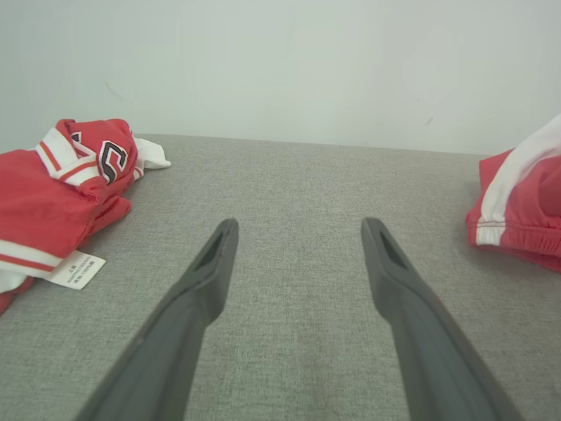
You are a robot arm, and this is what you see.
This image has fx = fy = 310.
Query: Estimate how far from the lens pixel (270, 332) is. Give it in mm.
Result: 178
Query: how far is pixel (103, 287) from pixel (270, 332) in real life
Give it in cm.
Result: 11.6
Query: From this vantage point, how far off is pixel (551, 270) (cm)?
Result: 21.7
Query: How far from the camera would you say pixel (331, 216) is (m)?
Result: 0.264
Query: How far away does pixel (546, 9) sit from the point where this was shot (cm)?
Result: 46.2
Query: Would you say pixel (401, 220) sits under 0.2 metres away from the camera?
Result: No
